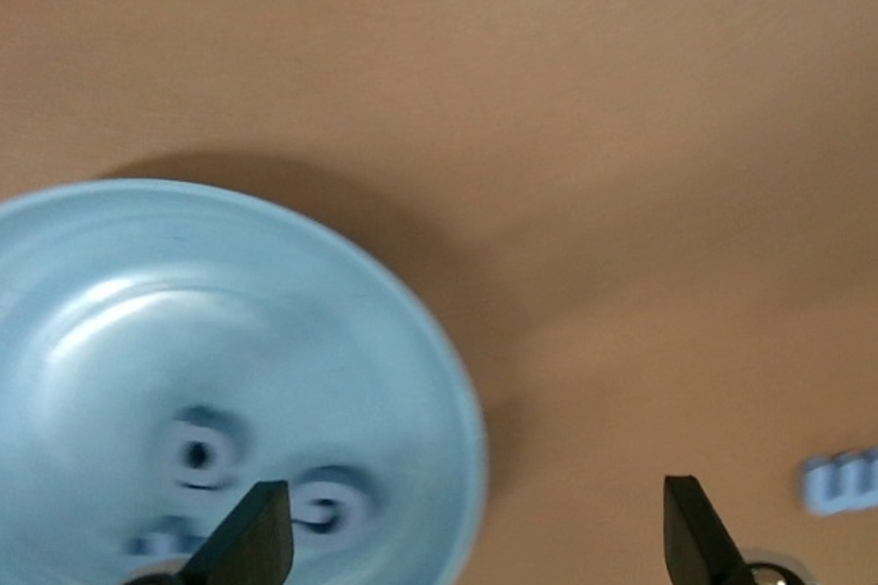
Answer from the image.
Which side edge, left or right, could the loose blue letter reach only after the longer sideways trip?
Left.
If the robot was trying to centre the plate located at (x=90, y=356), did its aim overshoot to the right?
Yes.
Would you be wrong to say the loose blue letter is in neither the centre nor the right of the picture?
Yes.
